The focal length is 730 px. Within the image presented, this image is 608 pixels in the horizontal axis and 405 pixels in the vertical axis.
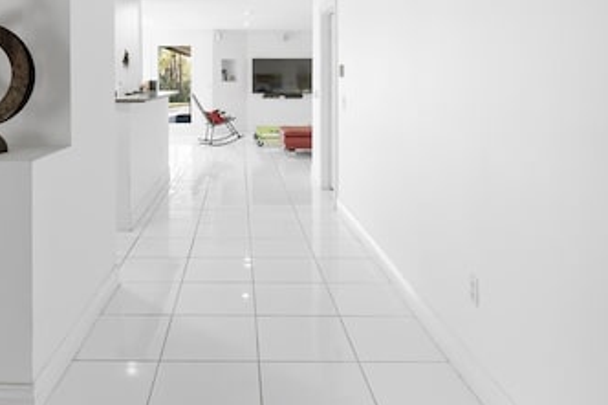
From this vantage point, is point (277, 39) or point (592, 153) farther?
point (277, 39)

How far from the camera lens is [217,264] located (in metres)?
5.02

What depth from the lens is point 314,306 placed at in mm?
4149

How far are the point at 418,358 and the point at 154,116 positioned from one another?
541cm

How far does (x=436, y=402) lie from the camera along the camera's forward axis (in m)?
2.97

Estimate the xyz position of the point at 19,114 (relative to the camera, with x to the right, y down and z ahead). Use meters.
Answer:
(-1.29, -0.40, 3.17)

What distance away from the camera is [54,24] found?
309cm

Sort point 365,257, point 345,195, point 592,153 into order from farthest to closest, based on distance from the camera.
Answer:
point 345,195, point 365,257, point 592,153

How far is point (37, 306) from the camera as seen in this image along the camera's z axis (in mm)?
2785

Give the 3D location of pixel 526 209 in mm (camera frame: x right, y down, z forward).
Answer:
(752, 22, 2585)

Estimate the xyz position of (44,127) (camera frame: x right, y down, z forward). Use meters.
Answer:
(-1.18, -0.34, 3.19)

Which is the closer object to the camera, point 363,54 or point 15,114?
point 15,114

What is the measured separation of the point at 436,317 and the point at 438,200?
574mm

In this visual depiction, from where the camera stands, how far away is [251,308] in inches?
160

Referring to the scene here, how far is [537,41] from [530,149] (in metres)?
0.36

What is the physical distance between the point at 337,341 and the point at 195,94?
1364cm

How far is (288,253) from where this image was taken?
5403 mm

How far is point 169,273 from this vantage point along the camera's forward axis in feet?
15.6

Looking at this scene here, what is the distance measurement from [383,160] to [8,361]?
307 centimetres

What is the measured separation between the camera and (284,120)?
675 inches

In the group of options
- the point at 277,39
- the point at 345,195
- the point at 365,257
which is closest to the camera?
the point at 365,257

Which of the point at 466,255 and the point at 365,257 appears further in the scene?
the point at 365,257

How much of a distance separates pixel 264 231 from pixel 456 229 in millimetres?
2930
